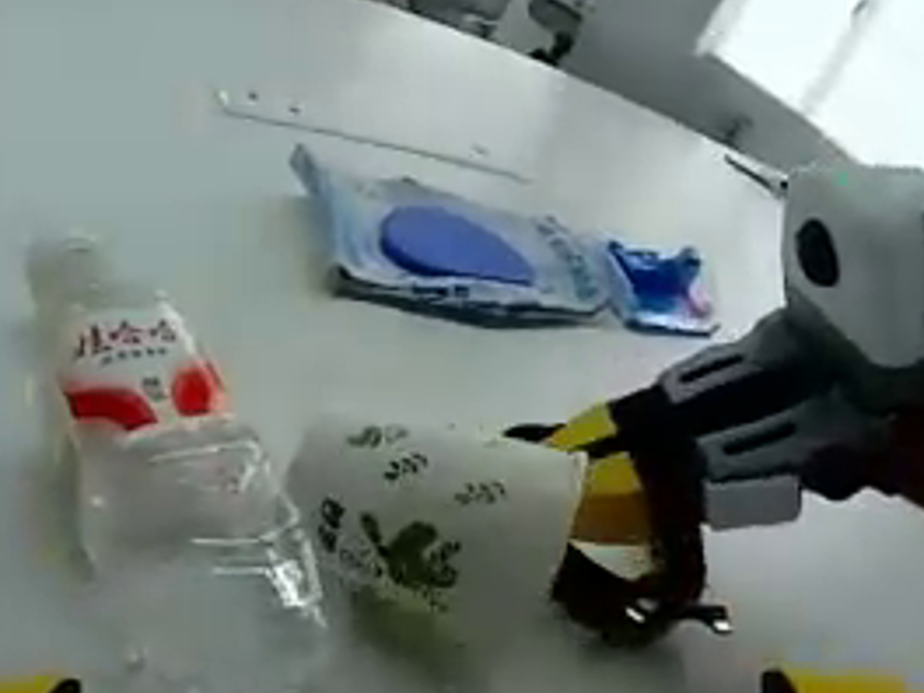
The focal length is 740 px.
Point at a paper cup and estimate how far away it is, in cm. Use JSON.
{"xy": [442, 523], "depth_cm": 19.3}
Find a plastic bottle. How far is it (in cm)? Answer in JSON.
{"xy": [194, 533], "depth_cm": 17.6}
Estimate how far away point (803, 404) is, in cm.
22.8
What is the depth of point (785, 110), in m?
2.438
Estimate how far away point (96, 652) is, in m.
0.178
